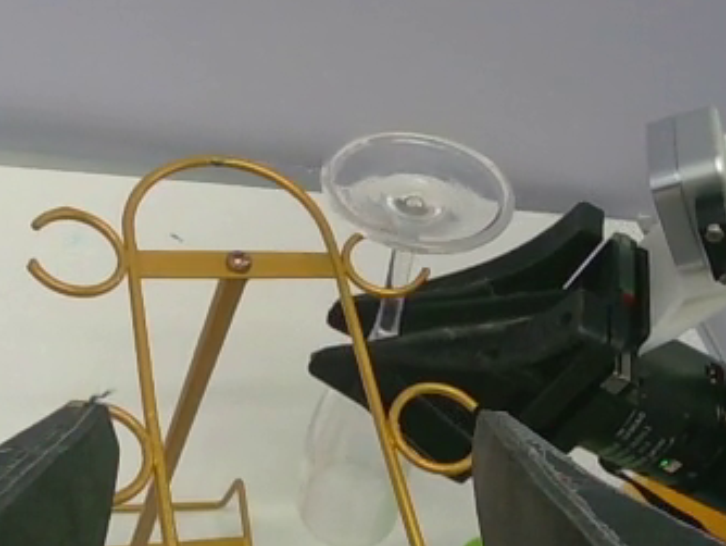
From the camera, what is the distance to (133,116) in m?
0.771

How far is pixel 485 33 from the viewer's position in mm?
793

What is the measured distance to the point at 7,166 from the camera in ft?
2.398

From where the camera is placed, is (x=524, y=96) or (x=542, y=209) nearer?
(x=524, y=96)

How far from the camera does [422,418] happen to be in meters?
0.341

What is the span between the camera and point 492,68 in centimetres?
83.0

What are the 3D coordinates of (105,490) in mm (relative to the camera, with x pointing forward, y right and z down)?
(139, -43, 37)

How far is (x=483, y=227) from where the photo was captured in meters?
0.309

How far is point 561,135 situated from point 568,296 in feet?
2.176

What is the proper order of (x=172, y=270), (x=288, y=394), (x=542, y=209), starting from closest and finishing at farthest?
(x=172, y=270)
(x=288, y=394)
(x=542, y=209)

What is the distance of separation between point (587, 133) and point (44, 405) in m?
0.633

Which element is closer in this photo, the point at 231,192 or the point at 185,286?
the point at 185,286

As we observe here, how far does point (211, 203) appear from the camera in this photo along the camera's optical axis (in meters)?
0.794

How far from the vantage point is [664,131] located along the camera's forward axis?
0.288 meters

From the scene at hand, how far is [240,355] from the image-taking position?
697 millimetres

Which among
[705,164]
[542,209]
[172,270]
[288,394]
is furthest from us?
[542,209]

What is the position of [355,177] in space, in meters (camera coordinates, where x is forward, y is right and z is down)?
(0.310, -0.003, -0.034)

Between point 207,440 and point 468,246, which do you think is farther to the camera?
point 207,440

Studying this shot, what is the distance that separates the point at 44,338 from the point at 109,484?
53.5cm

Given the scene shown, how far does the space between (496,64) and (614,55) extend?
122 mm

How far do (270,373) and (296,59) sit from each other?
0.280 meters

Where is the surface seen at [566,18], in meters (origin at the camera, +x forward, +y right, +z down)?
(0.802, 0.185, -0.231)

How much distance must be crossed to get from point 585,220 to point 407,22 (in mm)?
478
